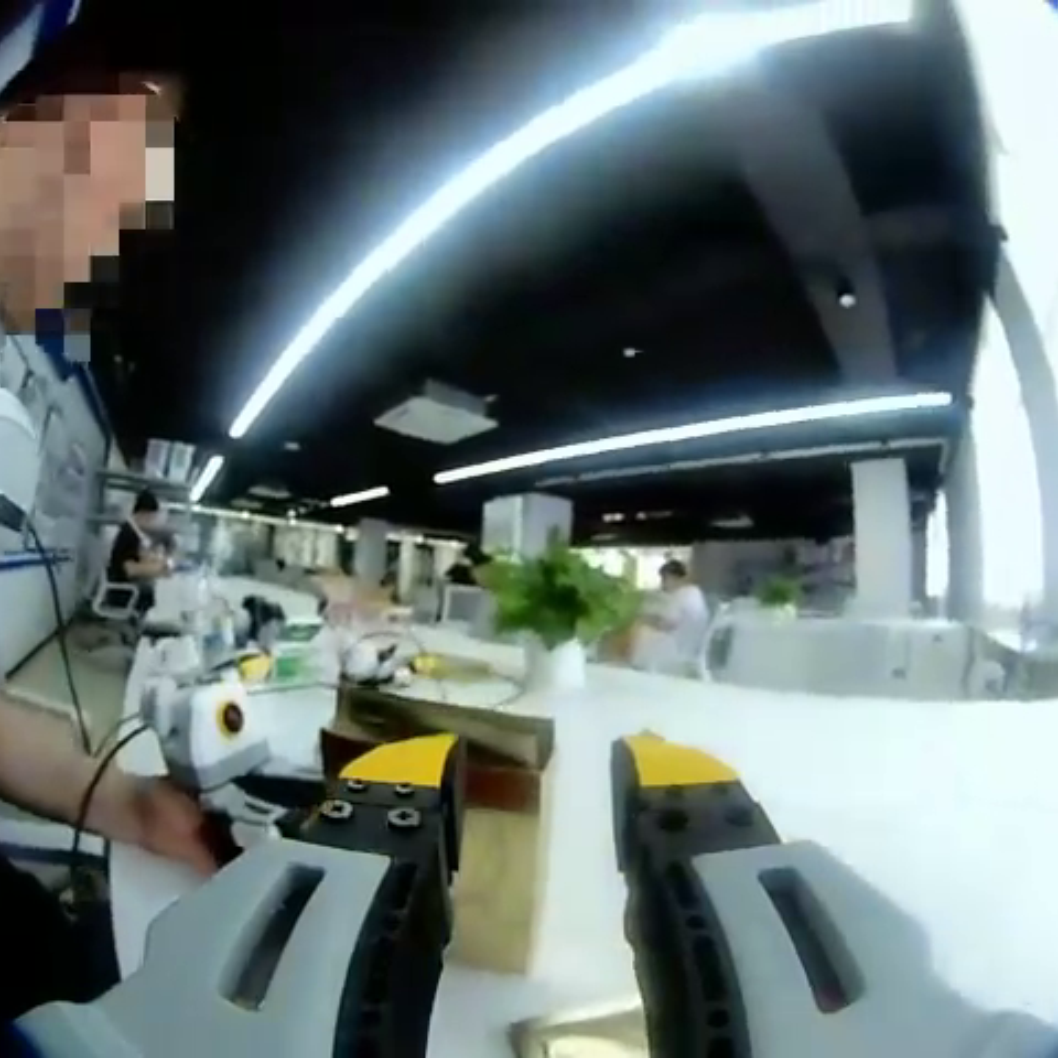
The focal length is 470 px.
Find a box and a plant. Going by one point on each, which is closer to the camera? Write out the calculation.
Box: pixel (501, 876), depth ≈ 19.5 cm
Plant: pixel (554, 596), depth ≈ 97.1 cm
Compare the depths: 19.5 < 97.1
Closer to the camera: box
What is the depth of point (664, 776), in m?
0.09
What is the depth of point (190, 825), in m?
0.20
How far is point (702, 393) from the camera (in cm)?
381.1
